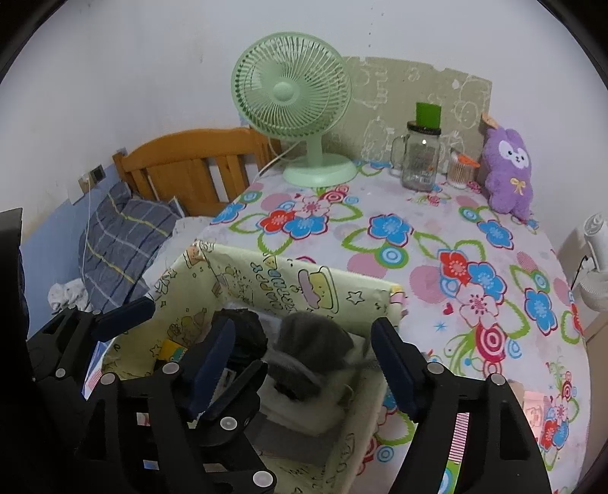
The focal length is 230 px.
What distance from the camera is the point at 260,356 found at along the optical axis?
7.08 inches

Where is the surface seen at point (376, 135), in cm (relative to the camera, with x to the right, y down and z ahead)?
(19.0, -31.8, 51.3)

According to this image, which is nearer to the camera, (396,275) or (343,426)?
(343,426)

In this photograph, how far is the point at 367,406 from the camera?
4.09 inches

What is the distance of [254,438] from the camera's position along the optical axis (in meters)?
0.159

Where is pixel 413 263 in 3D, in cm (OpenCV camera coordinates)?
(15.3, 0.5, 29.7)

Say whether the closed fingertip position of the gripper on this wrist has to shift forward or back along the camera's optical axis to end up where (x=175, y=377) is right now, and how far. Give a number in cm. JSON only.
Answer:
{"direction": "back", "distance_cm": 6.3}

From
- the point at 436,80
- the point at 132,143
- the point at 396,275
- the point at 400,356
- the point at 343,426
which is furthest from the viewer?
the point at 132,143

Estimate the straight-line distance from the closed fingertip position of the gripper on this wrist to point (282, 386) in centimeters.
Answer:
4.5

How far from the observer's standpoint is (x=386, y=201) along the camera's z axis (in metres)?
0.415

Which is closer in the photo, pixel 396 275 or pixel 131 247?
pixel 396 275

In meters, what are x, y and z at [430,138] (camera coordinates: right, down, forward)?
(0.246, -0.232, 0.354)

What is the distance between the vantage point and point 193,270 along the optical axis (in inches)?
8.45

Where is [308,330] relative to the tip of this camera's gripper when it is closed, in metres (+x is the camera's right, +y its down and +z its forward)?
(0.003, 0.007, 0.011)

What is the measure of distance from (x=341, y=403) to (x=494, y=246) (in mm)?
363

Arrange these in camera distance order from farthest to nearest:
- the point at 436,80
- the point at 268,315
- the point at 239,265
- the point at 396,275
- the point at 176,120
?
the point at 176,120
the point at 436,80
the point at 396,275
the point at 268,315
the point at 239,265

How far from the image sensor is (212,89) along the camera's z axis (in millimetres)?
537

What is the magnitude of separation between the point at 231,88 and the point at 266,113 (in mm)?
94

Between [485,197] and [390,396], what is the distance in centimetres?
49.6

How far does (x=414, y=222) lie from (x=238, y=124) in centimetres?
57.2

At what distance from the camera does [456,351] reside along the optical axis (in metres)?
0.200

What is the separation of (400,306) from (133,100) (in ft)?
3.792

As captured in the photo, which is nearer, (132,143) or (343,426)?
(343,426)

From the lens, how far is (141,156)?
786 millimetres

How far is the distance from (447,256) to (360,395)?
0.263m

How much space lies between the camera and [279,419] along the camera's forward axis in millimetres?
137

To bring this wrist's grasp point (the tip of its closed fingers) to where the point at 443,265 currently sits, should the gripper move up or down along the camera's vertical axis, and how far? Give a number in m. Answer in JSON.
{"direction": "up", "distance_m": 0.029}
